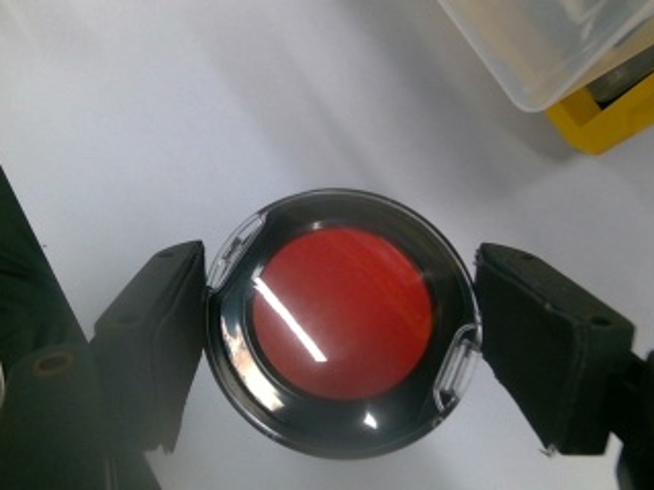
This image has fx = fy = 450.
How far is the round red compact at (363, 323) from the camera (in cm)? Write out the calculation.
Actual size ≈ 5.5 cm
Endpoints: (209, 323), (479, 323)
Size in pixels = 479 - 209 = 270 px
Distance from the camera = focal length · actual size / size in pixels = 450 · 5.5 / 270 = 9.2 cm
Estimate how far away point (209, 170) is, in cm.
26.9
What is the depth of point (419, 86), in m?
0.261
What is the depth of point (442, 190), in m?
0.252
